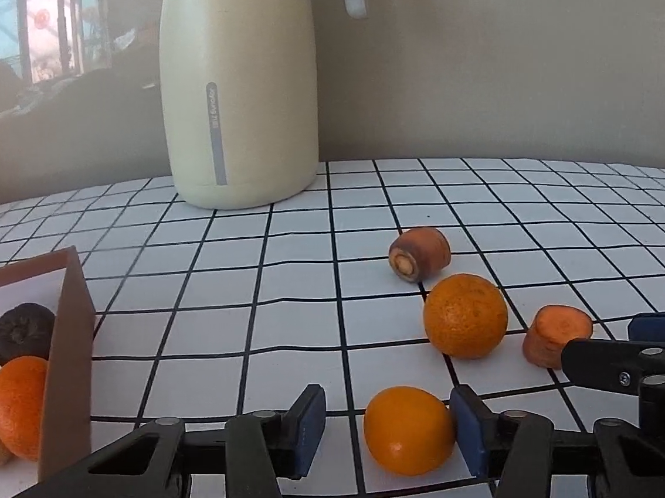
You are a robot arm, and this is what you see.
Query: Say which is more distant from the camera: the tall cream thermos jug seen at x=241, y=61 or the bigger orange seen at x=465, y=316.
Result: Looks like the tall cream thermos jug.
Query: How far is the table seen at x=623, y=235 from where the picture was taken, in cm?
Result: The table seen at x=623, y=235 sits about 31.7 cm away.
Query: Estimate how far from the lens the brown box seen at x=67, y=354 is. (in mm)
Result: I'd estimate 150 mm.
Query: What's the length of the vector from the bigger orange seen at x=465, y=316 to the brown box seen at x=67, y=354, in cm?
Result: Roughly 17.5 cm.
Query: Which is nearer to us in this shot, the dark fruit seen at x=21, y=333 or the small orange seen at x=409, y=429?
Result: The small orange, it seems.
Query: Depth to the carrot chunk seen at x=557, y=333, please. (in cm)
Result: Somewhere near 18.5 cm.
